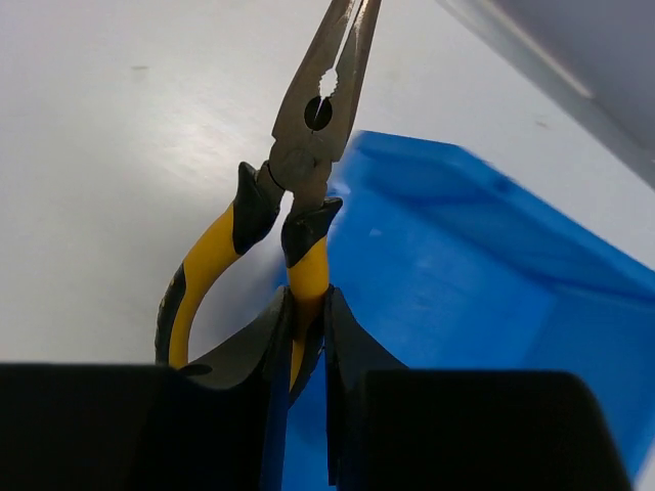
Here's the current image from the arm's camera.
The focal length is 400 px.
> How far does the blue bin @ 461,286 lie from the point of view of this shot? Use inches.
12.6 inches.
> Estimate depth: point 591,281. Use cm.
27.3 centimetres.
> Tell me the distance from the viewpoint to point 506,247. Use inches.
11.3 inches.
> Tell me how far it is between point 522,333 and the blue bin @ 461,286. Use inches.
2.9 inches.
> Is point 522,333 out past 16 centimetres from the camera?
Yes.
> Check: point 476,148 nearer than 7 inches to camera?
No.
